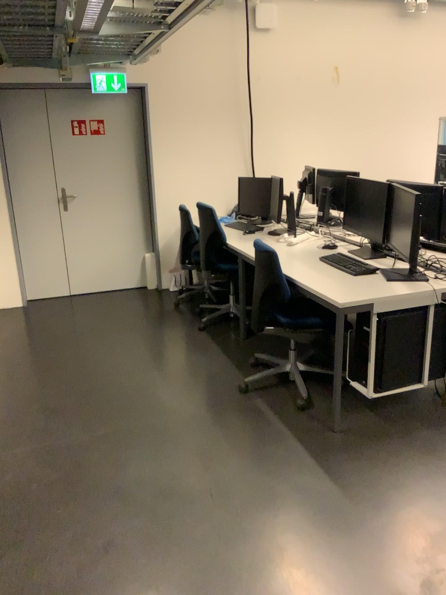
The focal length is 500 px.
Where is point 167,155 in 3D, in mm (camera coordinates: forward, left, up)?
(4922, 542, 1337)

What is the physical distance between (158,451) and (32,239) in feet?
10.3

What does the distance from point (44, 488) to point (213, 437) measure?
0.86 meters

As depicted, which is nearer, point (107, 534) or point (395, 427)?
point (107, 534)

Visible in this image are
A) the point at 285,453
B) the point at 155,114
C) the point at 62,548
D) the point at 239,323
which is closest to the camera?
the point at 62,548

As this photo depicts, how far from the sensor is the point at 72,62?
150 inches

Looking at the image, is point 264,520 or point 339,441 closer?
point 264,520

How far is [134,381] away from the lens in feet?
10.7

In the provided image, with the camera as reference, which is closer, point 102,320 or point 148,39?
point 148,39

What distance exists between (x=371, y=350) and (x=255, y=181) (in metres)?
2.47

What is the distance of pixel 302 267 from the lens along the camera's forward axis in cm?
308

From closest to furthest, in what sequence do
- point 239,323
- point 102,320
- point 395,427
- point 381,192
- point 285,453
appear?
point 285,453
point 395,427
point 381,192
point 239,323
point 102,320

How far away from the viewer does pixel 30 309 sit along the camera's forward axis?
472 cm

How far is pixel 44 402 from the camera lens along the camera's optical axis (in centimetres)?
304

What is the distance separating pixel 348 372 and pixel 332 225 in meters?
2.00

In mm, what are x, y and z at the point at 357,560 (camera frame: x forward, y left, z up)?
(1846, -503, -998)

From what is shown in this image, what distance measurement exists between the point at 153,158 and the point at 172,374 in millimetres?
2412

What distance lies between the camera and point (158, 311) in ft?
15.1

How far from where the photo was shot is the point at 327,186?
452 centimetres

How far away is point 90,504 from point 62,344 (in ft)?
6.35

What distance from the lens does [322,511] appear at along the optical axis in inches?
82.2

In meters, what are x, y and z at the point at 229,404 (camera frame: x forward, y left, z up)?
(2.96, -0.05, -0.68)

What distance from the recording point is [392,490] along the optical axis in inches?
86.7
